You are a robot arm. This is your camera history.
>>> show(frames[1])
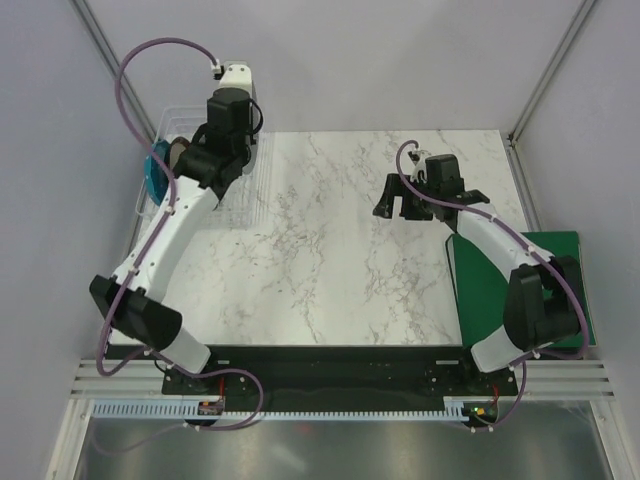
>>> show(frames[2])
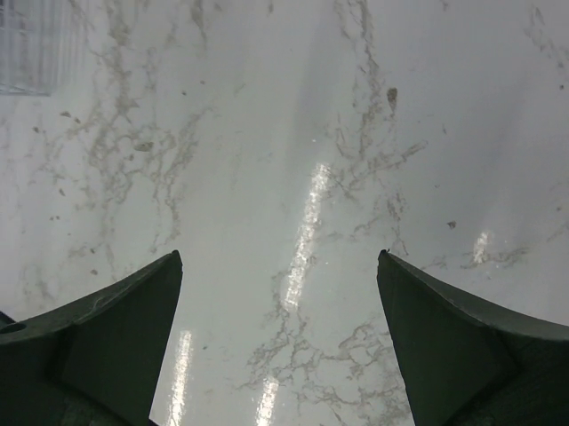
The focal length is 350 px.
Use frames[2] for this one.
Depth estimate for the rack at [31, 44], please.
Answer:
0.405 metres.
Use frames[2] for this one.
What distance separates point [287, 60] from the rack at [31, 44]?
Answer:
0.339 metres.
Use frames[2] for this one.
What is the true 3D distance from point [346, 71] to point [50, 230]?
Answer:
0.403 metres.
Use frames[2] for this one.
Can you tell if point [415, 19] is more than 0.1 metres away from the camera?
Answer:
Yes.
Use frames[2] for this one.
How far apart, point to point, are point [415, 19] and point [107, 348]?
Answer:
0.252 metres.
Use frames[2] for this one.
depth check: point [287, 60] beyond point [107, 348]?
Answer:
Yes.
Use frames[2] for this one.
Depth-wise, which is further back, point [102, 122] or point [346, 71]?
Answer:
Point [102, 122].
